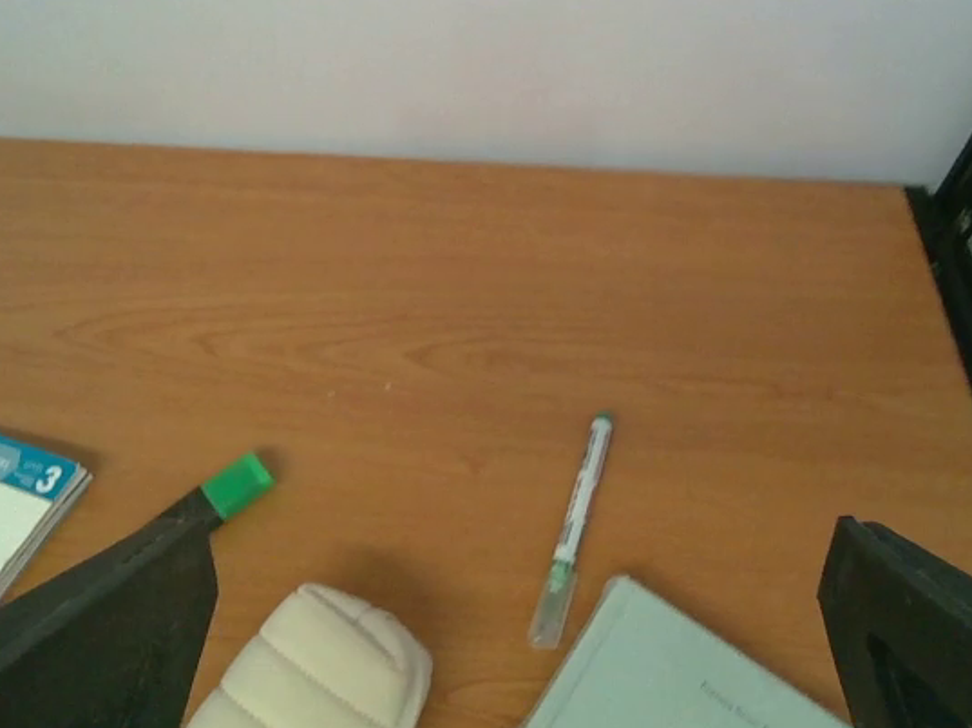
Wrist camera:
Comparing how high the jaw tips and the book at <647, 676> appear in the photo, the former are higher.
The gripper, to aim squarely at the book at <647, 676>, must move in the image down.
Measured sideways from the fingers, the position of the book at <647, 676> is 5.9 cm right.
